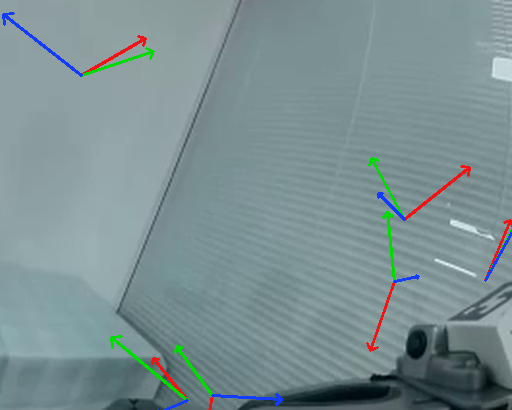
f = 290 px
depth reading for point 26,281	729 millimeters
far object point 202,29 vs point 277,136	point 202,29
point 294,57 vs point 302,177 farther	point 294,57
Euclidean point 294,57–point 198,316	885 millimeters
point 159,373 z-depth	757 millimeters
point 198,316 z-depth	810 millimeters
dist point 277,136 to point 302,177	163 millimeters
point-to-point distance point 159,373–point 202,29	1340 millimeters
